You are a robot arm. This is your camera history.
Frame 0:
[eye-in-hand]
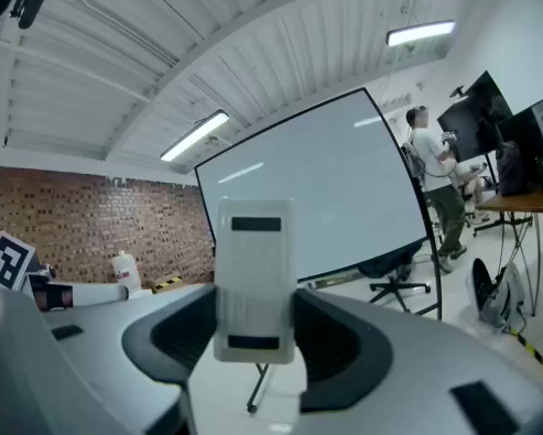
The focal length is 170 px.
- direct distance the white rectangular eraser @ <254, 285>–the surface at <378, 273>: 158 cm
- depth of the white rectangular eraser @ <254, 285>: 10 cm
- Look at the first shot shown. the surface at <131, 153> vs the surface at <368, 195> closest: The surface at <368, 195>
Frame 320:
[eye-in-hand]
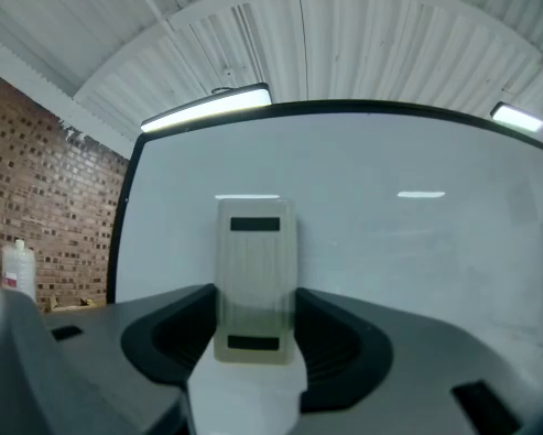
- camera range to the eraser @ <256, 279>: 10 cm
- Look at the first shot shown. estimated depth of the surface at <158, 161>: 265 cm
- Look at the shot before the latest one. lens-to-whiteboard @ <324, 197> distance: 88 cm
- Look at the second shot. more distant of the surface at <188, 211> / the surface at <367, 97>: The surface at <367, 97>
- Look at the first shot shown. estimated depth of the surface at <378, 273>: 130 cm
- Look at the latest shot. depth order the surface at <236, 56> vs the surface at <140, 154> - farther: The surface at <236, 56>
